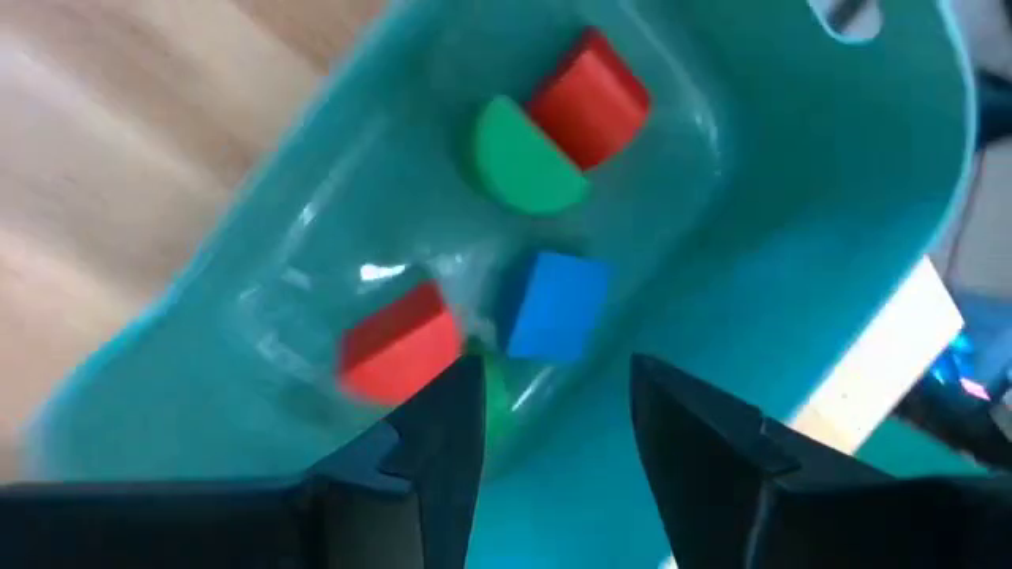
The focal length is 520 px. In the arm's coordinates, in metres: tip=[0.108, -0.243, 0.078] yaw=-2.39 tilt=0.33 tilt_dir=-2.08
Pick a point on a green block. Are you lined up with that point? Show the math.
Green block: pixel (532, 179)
Where the gripper would land: (470, 278)
Gap right in the image ~ 0.012 m
Gap up in the image ~ 0.036 m
Image right, in the arm's axes = (cos(yaw), sin(yaw)) = (cos(-2.39), sin(-2.39)) = (-0.731, -0.683)
Image up, in the arm's axes = (-sin(yaw), cos(yaw)) = (0.683, -0.731)
Move = gap right * image right + gap up * image up = 0.012 * (-0.731, -0.683) + 0.036 * (0.683, -0.731) = (0.016, -0.035) m
Goal = tip + move = (0.108, -0.243) + (0.016, -0.035) = (0.124, -0.278) m
Distance to move = sqrt(0.016**2 + (-0.035)**2) = 0.038 m
Lined up (within 0.02 m)? 0.038 >= 0.02, so no
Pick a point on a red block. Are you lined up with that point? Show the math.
Red block: pixel (589, 108)
Where the gripper would land: (470, 278)
Gap right in the image ~ 0.036 m
Gap up in the image ~ 0.059 m
Image right, in the arm's axes = (cos(yaw), sin(yaw)) = (cos(-2.39), sin(-2.39)) = (-0.731, -0.683)
Image up, in the arm's axes = (-sin(yaw), cos(yaw)) = (0.683, -0.731)
Move = gap right * image right + gap up * image up = 0.036 * (-0.731, -0.683) + 0.059 * (0.683, -0.731) = (0.014, -0.068) m
Goal = tip + move = (0.108, -0.243) + (0.014, -0.068) = (0.122, -0.311) m
Distance to move = sqrt(0.014**2 + (-0.068)**2) = 0.069 m
Lined up (within 0.02 m)? 0.069 >= 0.02, so no
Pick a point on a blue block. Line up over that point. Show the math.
Blue block: pixel (560, 307)
Where the gripper would land: (470, 278)
Gap right in the image ~ 0.027 m
Gap up in the image ~ -0.008 m
Image right, in the arm's axes = (cos(yaw), sin(yaw)) = (cos(-2.39), sin(-2.39)) = (-0.731, -0.683)
Image up, in the arm's axes = (-sin(yaw), cos(yaw)) = (0.683, -0.731)
Move = gap right * image right + gap up * image up = 0.027 * (-0.731, -0.683) + (-0.008) * (0.683, -0.731) = (-0.025, -0.013) m
Goal = tip + move = (0.108, -0.243) + (-0.025, -0.013) = (0.083, -0.256) m
Distance to move = sqrt((-0.025)**2 + (-0.013)**2) = 0.028 m
Lined up before moving (within 0.02 m)? 0.028 >= 0.02, so no
